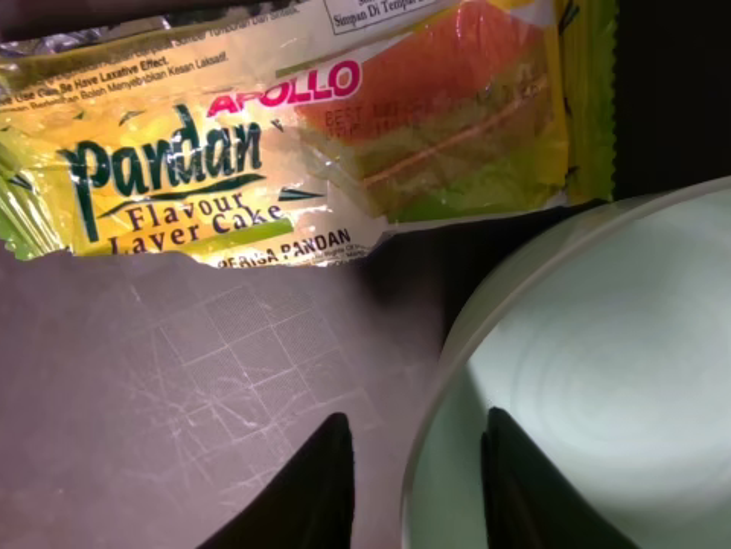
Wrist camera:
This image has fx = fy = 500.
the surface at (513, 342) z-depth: 0.13 m
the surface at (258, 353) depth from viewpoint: 0.13 m
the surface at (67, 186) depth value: 0.11 m
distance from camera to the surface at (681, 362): 0.13 m
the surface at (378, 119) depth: 0.11 m
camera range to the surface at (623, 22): 0.11 m
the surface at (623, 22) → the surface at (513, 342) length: 0.08 m
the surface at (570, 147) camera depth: 0.10 m
